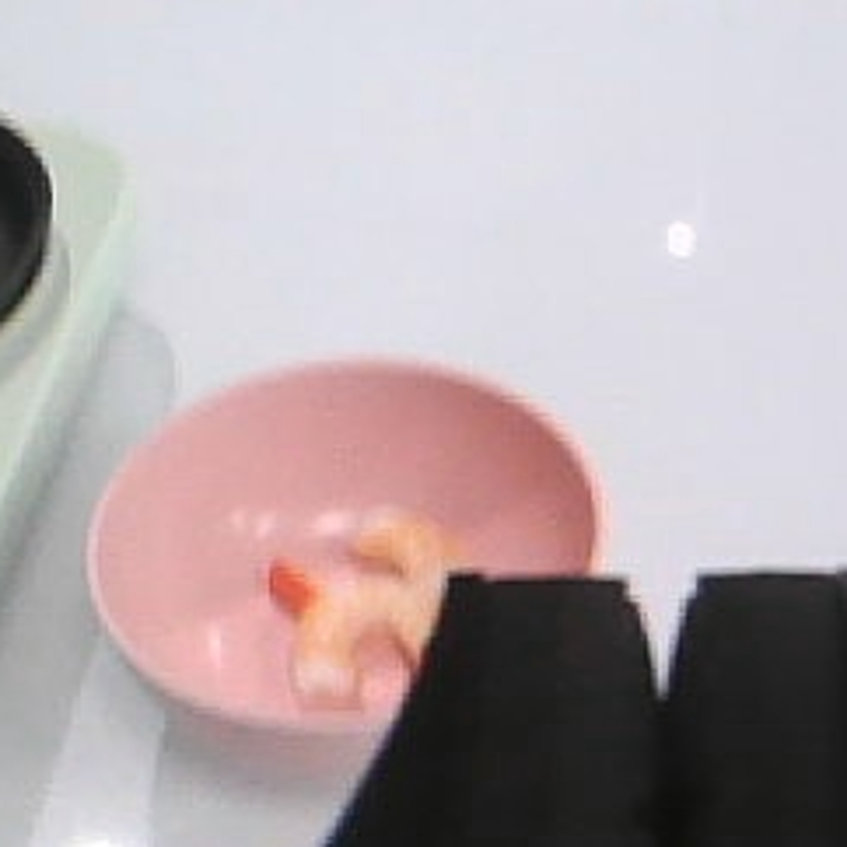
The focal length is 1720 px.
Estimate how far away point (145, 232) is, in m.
0.647
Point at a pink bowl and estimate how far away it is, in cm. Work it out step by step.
Position in the image: (271, 470)
Endpoints: (142, 672), (512, 395)
Size in the image = sqrt((512 - 142)^2 + (672 - 395)^2) = 462 px
Real size ≈ 12.5 cm
Distance from the camera = focal length * real size / size in the image = 1720 * 12.5 / 462 = 46.5 cm
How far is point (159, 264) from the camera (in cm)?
63.4
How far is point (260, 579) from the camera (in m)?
0.498
